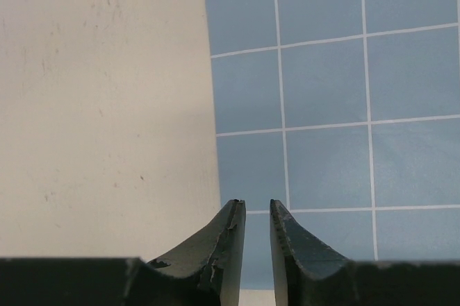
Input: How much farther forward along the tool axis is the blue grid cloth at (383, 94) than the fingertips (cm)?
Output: 15.5 cm
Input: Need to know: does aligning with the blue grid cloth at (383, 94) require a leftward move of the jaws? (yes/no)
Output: no
